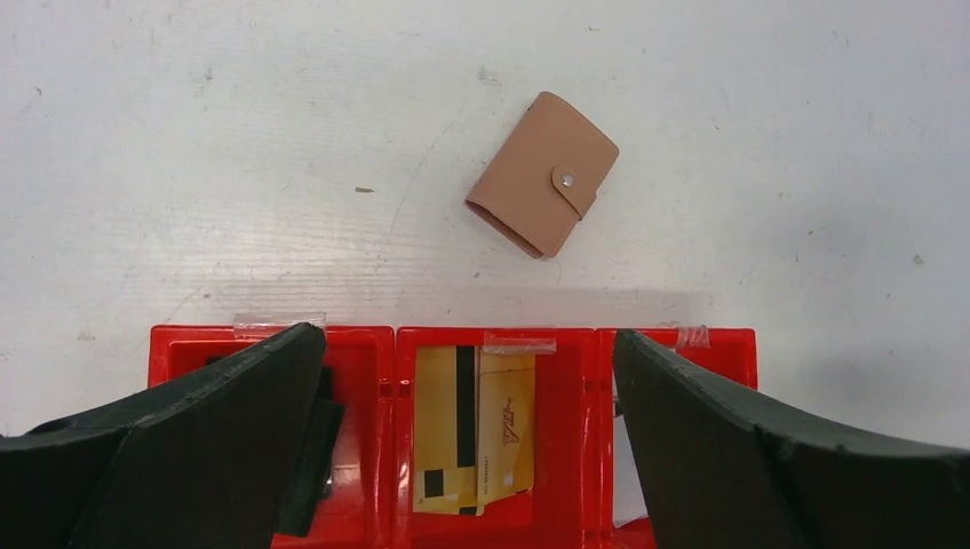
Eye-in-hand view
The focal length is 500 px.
### Could you estimate how far the card holder at column 533, row 191 is from the fingertips of the gripper? Tell me briefly.
The card holder at column 533, row 191 is 22.9 centimetres away.

### After going 20 centimetres forward, am I still short of the gold card at column 507, row 380? (Y/N)
N

### does the gripper need to shift left to line up with the gold card at column 507, row 380
(Y/N)
N

